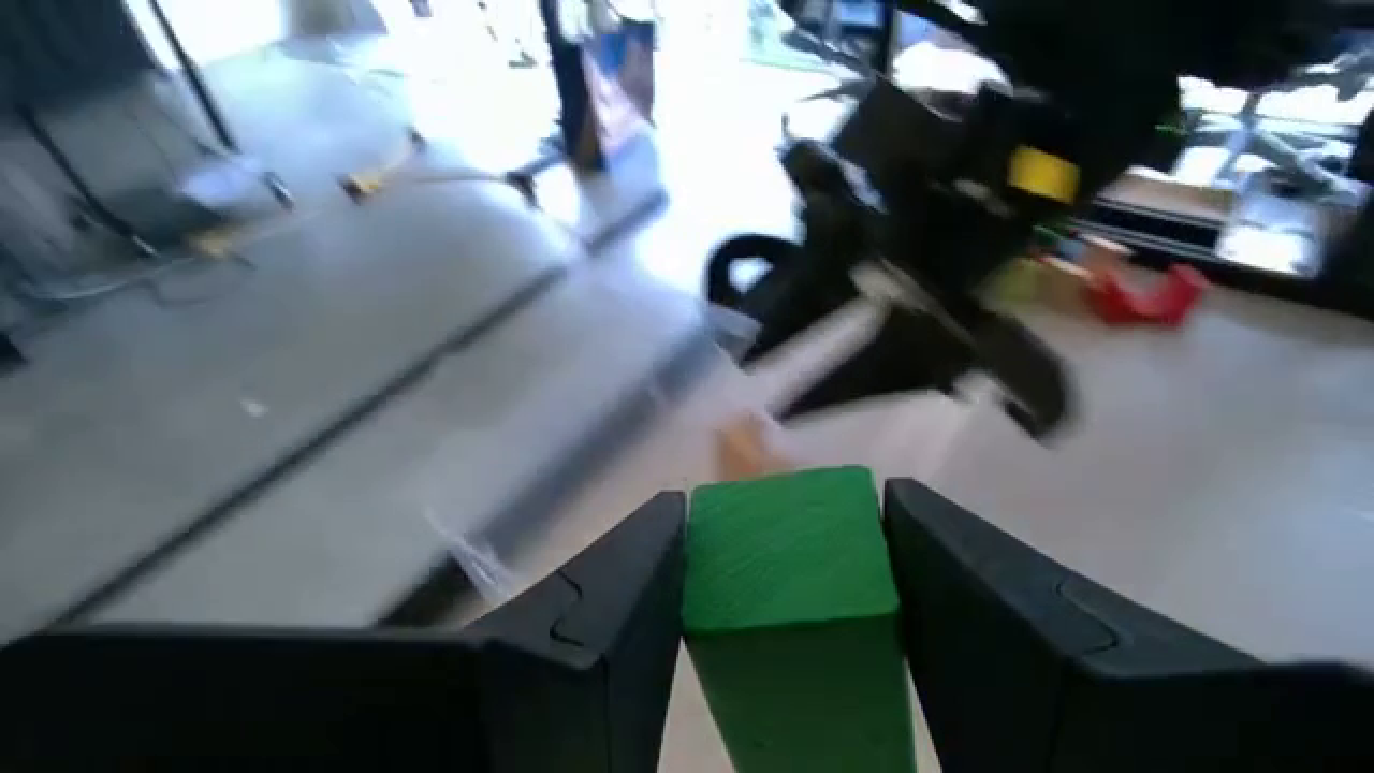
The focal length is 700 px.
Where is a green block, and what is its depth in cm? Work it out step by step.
Pixel: (788, 591)
Edges: (687, 641), (896, 617)
Span in the image = √((896 - 687)² + (641 - 617)²) = 210 px
True span ≈ 2.7 cm
Distance = focal length × true span / span in the image = 700 × 2.7 / 210 = 9.0 cm
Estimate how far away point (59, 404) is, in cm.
194.9
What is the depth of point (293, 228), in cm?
267.7
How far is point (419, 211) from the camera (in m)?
2.716
